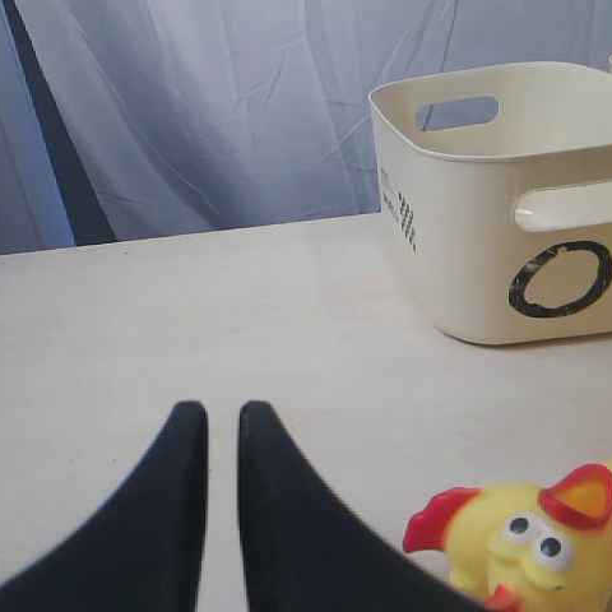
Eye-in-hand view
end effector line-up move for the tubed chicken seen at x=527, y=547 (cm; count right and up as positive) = (+11.2, -10.3)
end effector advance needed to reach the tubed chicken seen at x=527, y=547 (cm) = 8.3
